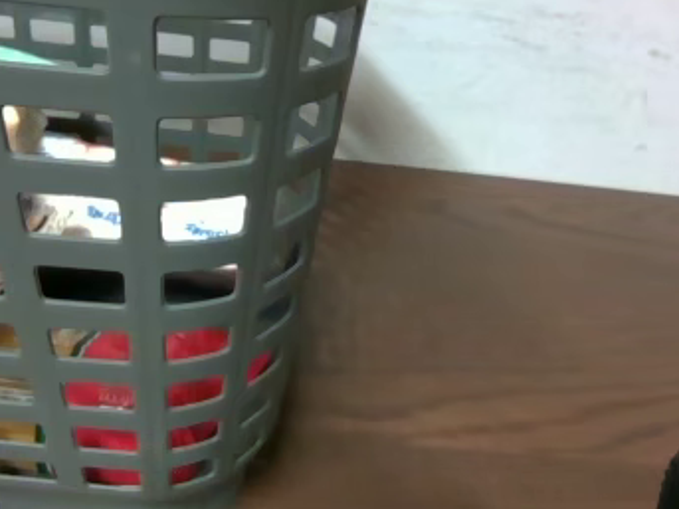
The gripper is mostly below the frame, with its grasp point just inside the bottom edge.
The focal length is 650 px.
The left/right displacement of the grey basket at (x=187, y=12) relative to the tool tip is 2.9 cm left.
The photo places the grey basket at a depth of 13.2 cm.
In the eye-in-hand camera, the up/down gap between the gripper's aim and the grey basket is 6.4 cm up.
